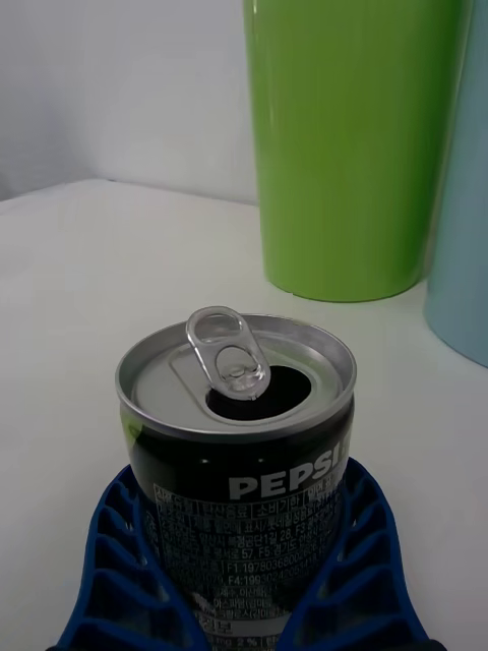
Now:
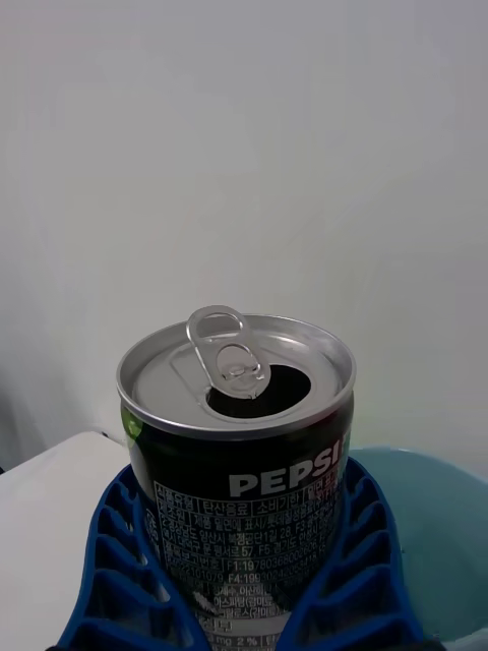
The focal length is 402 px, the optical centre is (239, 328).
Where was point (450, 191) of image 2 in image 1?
out of view
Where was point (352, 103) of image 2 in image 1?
out of view
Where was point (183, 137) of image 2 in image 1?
out of view
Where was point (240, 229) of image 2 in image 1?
out of view
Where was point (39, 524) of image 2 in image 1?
[52, 227]
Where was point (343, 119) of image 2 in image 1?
out of view
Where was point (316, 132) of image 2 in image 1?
out of view
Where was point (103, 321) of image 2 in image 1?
out of view
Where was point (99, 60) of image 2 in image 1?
out of view
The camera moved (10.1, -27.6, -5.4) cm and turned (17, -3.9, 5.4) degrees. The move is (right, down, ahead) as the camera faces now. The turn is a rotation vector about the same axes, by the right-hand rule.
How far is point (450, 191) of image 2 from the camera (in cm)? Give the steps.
Match in image 1: out of view, so can't triangulate
Estimated depth ≈ 28.3 cm
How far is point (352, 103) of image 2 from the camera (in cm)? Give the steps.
Match in image 1: out of view, so can't triangulate
Estimated depth ≈ 31.0 cm
